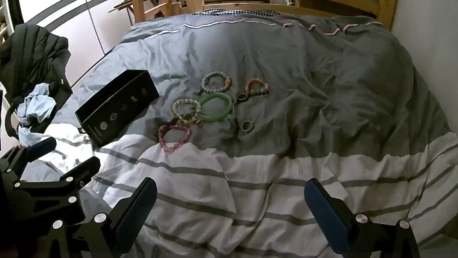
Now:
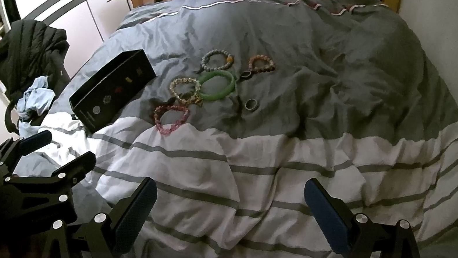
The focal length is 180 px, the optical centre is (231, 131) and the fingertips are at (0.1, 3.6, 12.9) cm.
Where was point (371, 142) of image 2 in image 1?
[355, 160]
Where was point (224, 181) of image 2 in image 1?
[223, 195]
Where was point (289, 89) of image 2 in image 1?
[281, 112]
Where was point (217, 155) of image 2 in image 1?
[216, 172]
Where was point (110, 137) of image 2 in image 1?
[117, 153]
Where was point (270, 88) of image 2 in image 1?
[265, 111]
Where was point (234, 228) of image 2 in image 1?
[231, 236]
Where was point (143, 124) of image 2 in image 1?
[148, 141]
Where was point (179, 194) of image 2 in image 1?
[183, 206]
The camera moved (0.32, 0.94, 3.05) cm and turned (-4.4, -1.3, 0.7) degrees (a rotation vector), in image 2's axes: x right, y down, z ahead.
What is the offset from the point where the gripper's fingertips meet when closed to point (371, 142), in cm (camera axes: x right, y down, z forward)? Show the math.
Match in image 1: (355, 160)
Lens distortion: too large to triangulate
Depth ≈ 18.4 cm
Right of the camera ≈ 18.6 cm
Down from the camera ≈ 1.6 cm
From the fingertips = (right, down, depth) − fingertips = (18.6, 1.6, 18.4) − (0.1, 3.6, 12.9) = (18.5, -2.0, 5.5) cm
Between the fingers? no
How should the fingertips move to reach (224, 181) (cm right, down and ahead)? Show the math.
Match in image 1: (223, 195)
Lens distortion: small
Without the rotation = (223, 195) rotated by (4.4, 1.3, -0.7) degrees = (228, 180)
Shift in x = 228 − 224 = 4 px, too small to triangulate
Depth ≈ 20.4 cm
Right of the camera ≈ -0.8 cm
Down from the camera ≈ 5.9 cm
From the fingertips = (right, down, depth) − fingertips = (-0.8, 5.9, 20.4) − (0.1, 3.6, 12.9) = (-0.9, 2.3, 7.5) cm
Between the fingers? no
